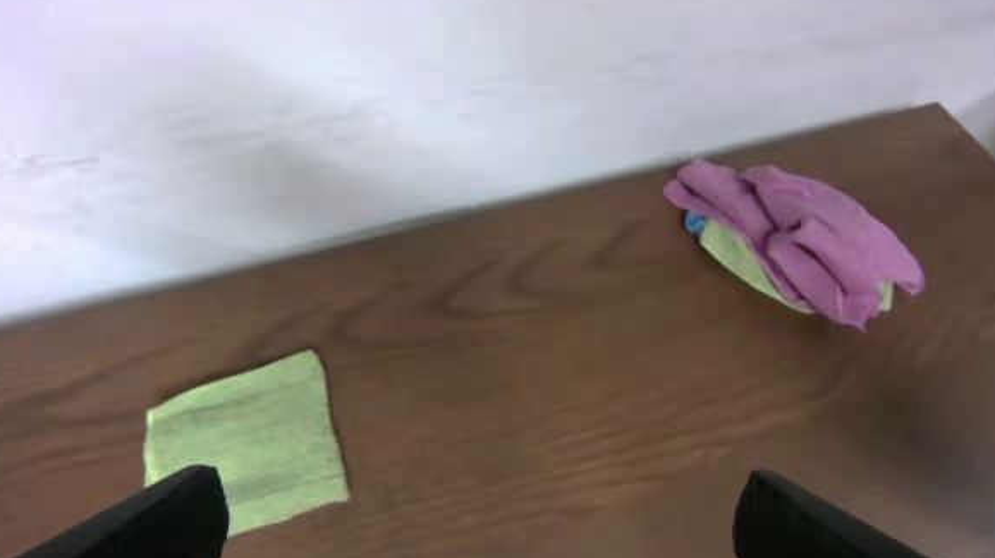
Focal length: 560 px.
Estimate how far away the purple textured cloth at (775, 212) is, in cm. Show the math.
True span ~ 23.4 cm
Endpoints: (717, 165), (880, 299)
Span in the image = sqrt((880 - 717)**2 + (299 - 165)**2) = 211 px
Distance = focal length * true span / span in the image = 560 * 23.4 / 211 = 62.1 cm
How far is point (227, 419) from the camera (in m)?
0.496
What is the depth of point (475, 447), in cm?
54.0
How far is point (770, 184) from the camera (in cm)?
62.4
